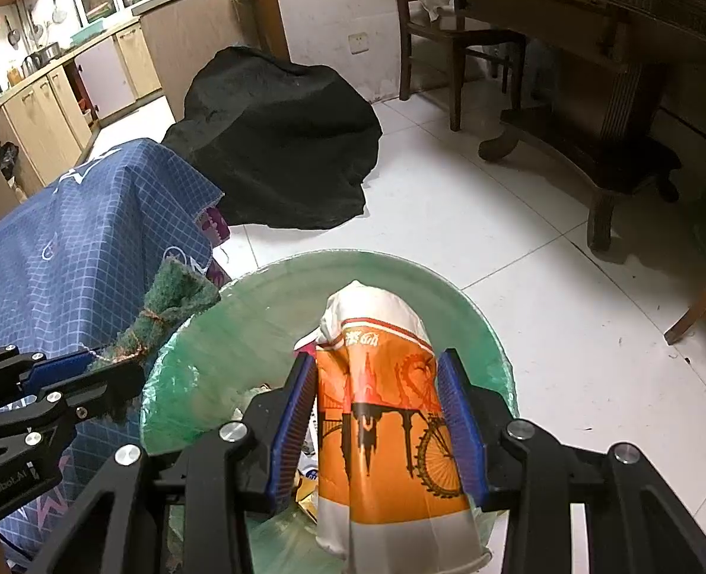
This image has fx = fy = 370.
Which of pixel (381,269) and pixel (431,217) is at the greater distance from the camera? Answer: pixel (431,217)
Which of pixel (487,89) and pixel (447,370) is at the greater distance from the camera? Answer: pixel (487,89)
Which of pixel (545,311) and pixel (207,328) is at the greater distance from the camera? Answer: pixel (545,311)
What's the z-distance of pixel (175,89) from the camera? Answer: 1.357 m
Estimate the distance that separates pixel (545,311) and pixel (431,217). Answer: 0.418 m
